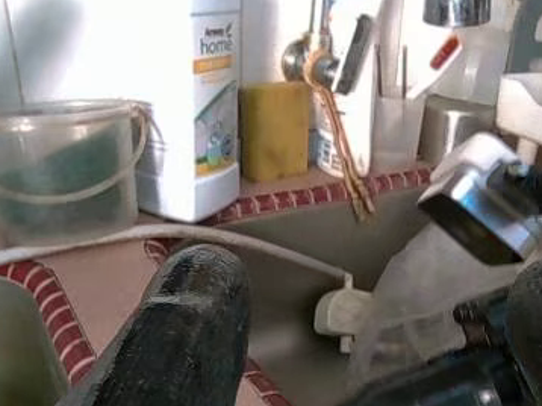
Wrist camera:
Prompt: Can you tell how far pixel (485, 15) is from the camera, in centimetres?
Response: 45.0

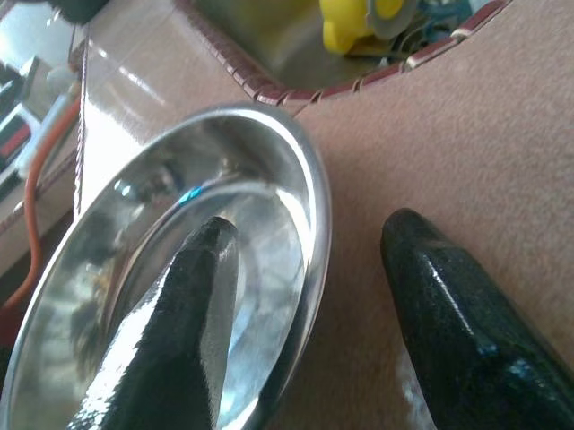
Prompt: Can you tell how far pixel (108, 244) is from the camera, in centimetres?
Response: 17.7

